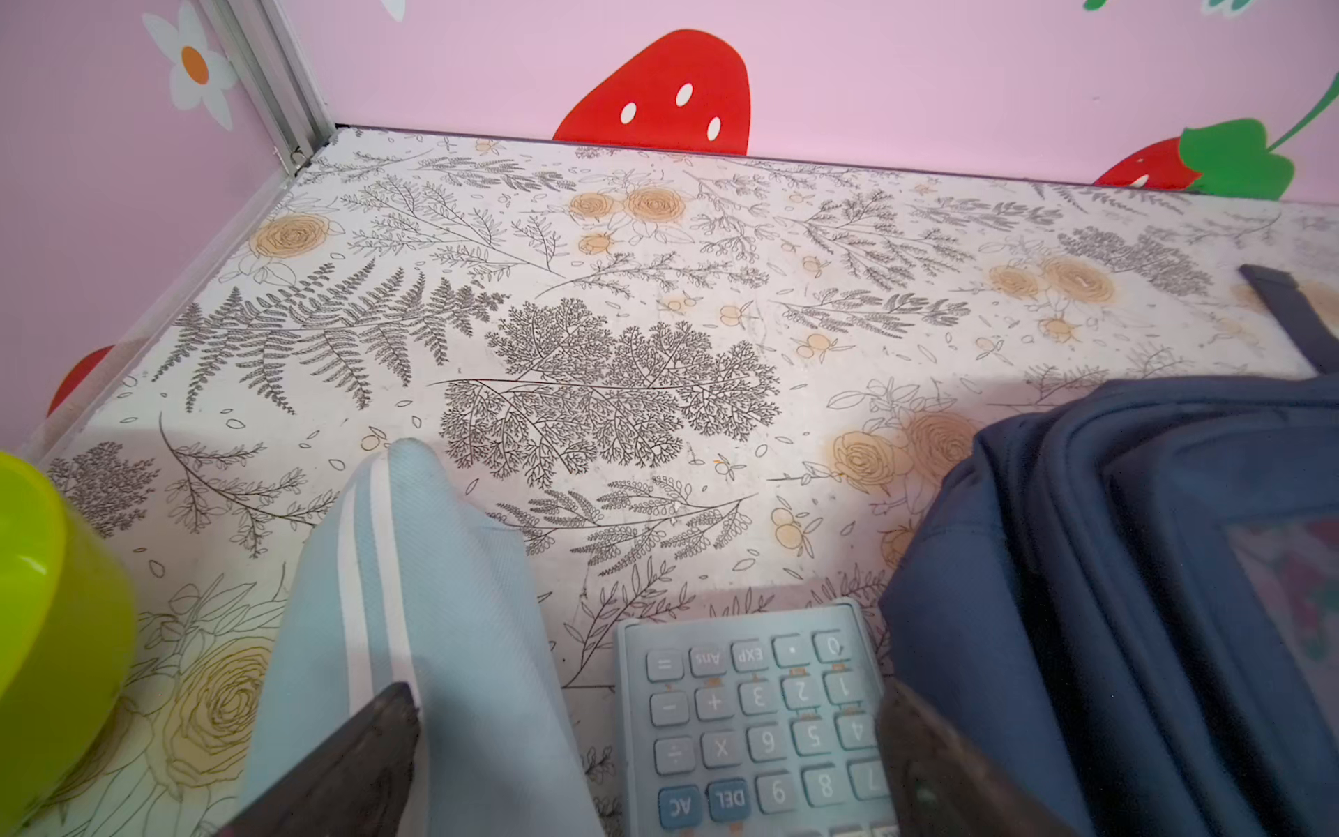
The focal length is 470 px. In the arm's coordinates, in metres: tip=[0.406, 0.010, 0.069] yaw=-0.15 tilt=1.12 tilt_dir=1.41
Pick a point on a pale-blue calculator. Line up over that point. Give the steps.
Pale-blue calculator: at (750, 695)
Where the gripper would land: (643, 741)
Offset right in the image ≈ 0.031 m
Offset up in the image ≈ 0.010 m
Image right, in the arm's axes = (cos(yaw), sin(yaw)) = (cos(-0.15), sin(-0.15)) = (0.989, -0.149)
Image up, in the arm's axes = (-sin(yaw), cos(yaw)) = (0.149, 0.989)
Move = offset right * image right + offset up * image up = 0.031 * (0.989, -0.149) + 0.010 * (0.149, 0.989) = (0.032, 0.005) m
Goal = tip + move = (0.406, 0.010) + (0.032, 0.005) = (0.438, 0.015) m
Distance to move = sqrt(0.032^2 + 0.005^2) = 0.032 m
Lined up before the move (within 0.02 m)? 0.032 >= 0.02, so no
